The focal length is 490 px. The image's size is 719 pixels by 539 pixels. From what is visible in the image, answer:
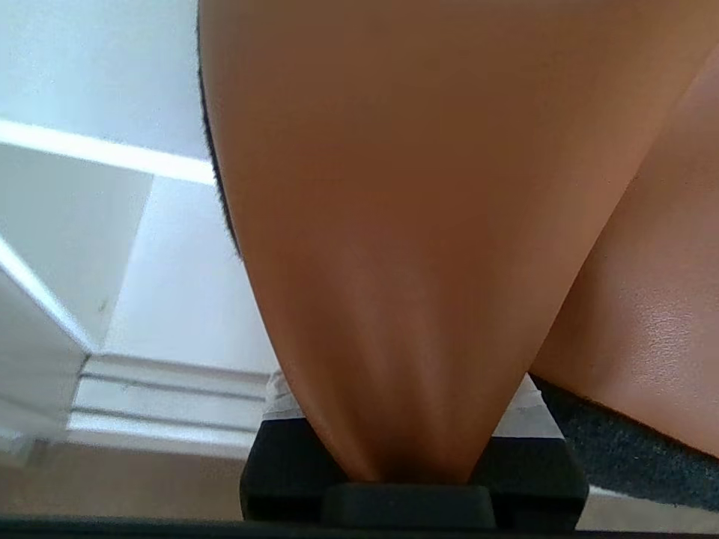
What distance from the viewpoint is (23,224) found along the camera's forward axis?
0.35m

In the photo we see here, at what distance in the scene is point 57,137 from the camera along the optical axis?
0.24 m

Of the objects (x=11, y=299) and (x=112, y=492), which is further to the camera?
(x=112, y=492)

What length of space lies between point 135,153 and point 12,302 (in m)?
0.23

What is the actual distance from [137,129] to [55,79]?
50mm

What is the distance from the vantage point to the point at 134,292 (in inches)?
26.04

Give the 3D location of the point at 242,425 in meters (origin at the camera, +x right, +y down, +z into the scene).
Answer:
(-0.156, 0.208, 0.647)

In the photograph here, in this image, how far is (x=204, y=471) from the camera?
669 millimetres

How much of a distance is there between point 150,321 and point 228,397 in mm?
148

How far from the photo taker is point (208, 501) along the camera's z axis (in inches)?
25.79

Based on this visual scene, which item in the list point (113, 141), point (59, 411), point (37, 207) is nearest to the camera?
point (113, 141)

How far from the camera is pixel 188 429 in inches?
24.73

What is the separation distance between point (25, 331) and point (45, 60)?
0.28 m

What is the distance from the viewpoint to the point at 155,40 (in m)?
0.28

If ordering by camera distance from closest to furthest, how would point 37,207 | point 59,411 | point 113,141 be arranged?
1. point 113,141
2. point 37,207
3. point 59,411

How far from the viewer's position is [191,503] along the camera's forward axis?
2.128 ft

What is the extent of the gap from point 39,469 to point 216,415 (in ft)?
0.78

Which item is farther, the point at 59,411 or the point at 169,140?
the point at 59,411

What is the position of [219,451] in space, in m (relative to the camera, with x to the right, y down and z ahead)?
(-0.184, 0.240, 0.636)

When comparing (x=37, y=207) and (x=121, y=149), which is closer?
(x=121, y=149)

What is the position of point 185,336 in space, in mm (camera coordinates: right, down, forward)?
(-238, 92, 663)

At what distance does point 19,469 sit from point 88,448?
0.08 m

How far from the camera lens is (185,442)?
62.8cm
